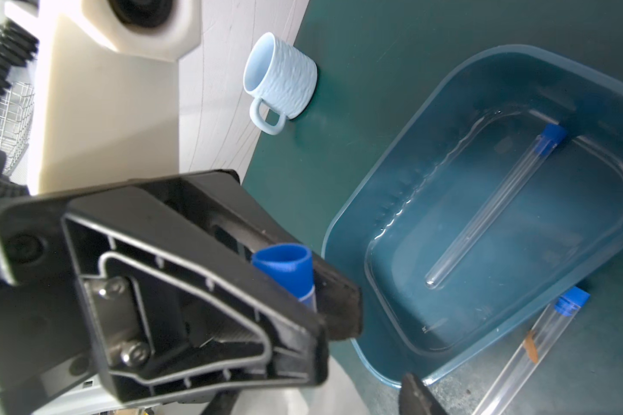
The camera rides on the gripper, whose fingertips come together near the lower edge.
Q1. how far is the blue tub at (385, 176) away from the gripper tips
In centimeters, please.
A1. 22.3

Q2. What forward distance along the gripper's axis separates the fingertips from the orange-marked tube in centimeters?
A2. 9.6

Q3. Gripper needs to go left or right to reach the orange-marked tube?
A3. right

